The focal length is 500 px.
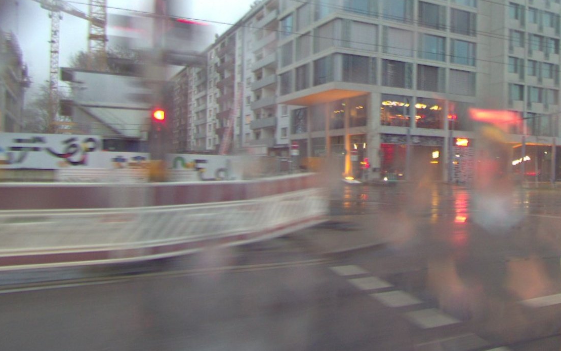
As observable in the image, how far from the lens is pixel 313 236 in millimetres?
9019

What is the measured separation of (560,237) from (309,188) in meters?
5.52

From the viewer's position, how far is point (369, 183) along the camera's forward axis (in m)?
41.9

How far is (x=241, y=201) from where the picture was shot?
7586 millimetres

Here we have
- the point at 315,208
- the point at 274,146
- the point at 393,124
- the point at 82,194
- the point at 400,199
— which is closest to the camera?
the point at 82,194

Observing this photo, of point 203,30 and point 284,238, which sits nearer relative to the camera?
point 203,30

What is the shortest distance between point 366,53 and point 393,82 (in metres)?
3.88

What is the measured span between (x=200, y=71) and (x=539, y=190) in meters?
4.90

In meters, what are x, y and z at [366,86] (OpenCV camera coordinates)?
(8.20, -8.11, 46.65)

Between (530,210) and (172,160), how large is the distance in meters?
4.52

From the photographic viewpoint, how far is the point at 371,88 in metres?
46.5

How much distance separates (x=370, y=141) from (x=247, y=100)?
1587 inches

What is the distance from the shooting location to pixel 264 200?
7.77 meters

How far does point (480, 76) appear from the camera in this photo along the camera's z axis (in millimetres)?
51786

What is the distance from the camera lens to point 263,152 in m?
8.30

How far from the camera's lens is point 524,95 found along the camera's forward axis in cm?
5180

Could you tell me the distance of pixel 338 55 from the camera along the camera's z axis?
4539cm

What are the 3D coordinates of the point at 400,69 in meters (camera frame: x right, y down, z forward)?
(11.85, -10.01, 47.91)

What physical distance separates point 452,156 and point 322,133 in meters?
45.2

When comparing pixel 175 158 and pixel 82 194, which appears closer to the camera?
pixel 82 194

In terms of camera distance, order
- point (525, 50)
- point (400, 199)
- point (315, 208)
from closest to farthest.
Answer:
point (315, 208), point (400, 199), point (525, 50)

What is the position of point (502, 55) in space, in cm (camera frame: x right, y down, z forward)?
(2351, -1228, 5033)

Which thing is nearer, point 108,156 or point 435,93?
point 108,156
